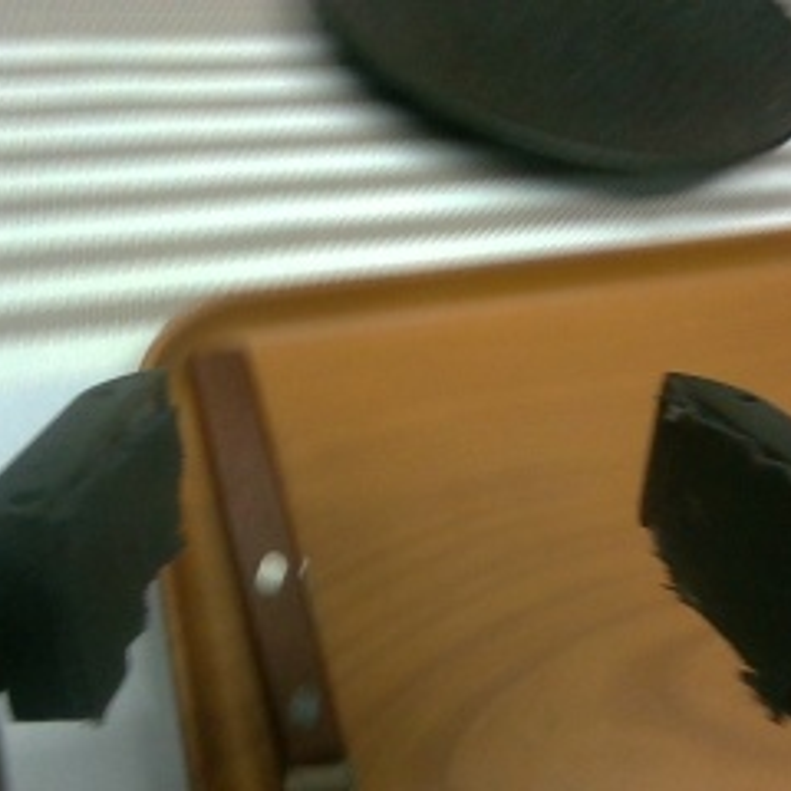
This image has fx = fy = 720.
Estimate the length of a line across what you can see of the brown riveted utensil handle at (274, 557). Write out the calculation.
Actual size ≈ 1.3 cm
Endpoints: (237, 566), (298, 552)
Size in the image = √((298 − 237)² + (566 − 552)²) = 63 px
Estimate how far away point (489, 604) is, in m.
0.162
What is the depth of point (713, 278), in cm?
23.1
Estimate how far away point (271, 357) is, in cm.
19.0
